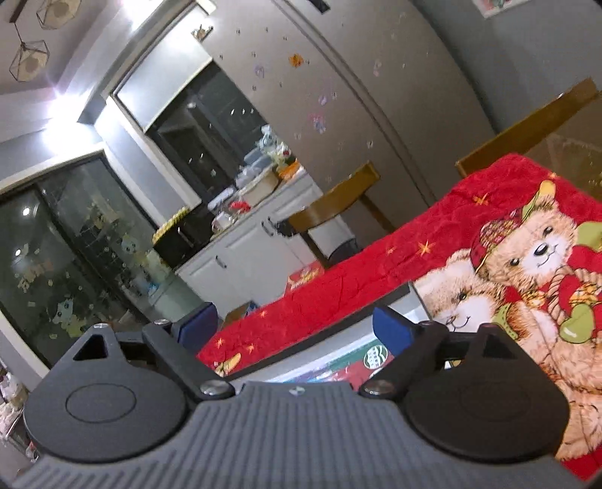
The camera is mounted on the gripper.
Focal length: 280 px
Straight-line distance, the surface at (109, 219) to the packets located at (376, 357): 2.3 meters.
Relative to the camera, the packets located at (376, 357) sits at a depth of 0.3 meters.
In camera coordinates, the surface at (358, 214) has a depth of 1.3 meters.
